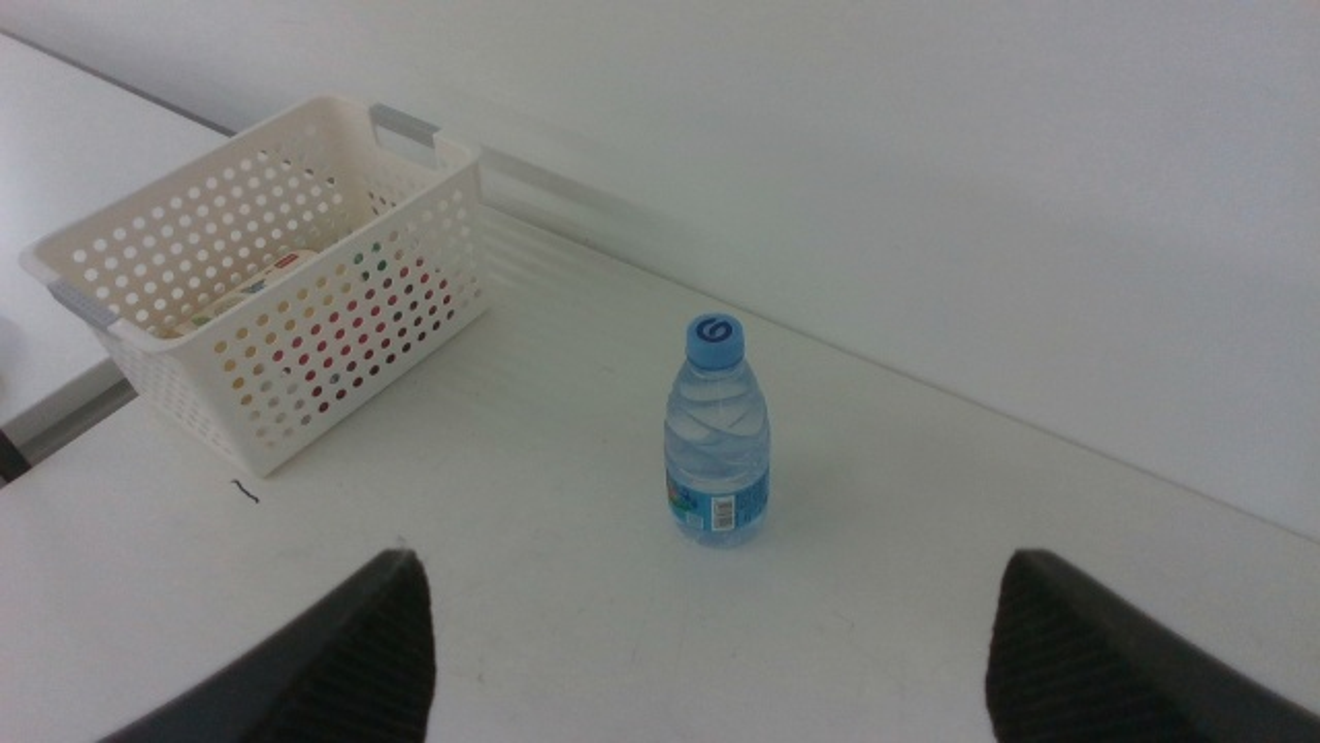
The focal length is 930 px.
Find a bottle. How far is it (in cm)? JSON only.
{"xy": [716, 420], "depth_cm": 51.9}
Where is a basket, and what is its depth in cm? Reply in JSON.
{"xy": [310, 184], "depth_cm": 77.8}
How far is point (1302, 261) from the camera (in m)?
0.49
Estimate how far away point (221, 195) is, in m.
0.71
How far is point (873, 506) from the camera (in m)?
0.61
